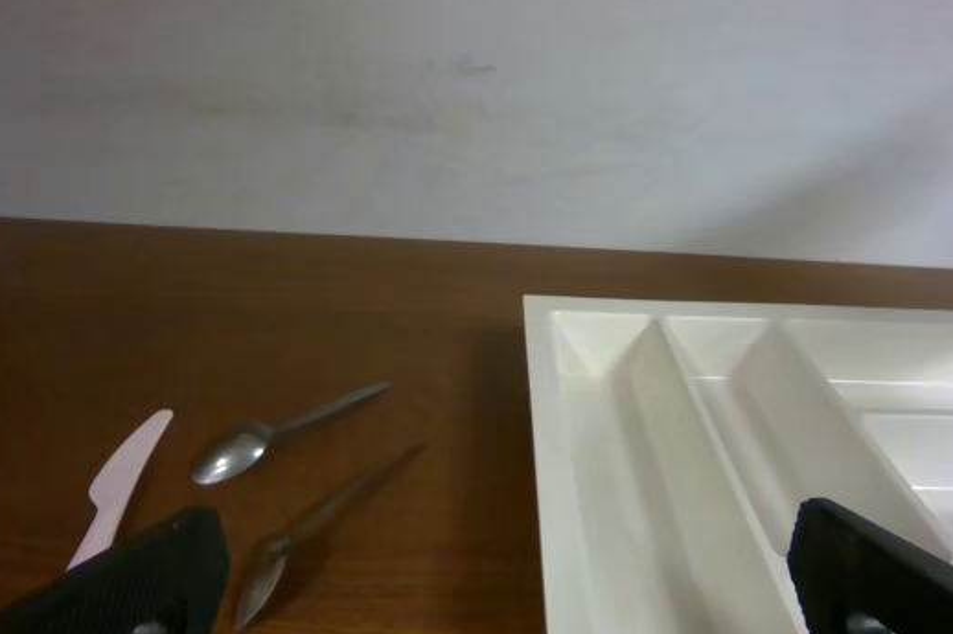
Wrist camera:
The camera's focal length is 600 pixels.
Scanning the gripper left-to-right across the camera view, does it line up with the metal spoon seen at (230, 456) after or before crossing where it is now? before
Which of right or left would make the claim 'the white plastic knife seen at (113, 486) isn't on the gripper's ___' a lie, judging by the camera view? left
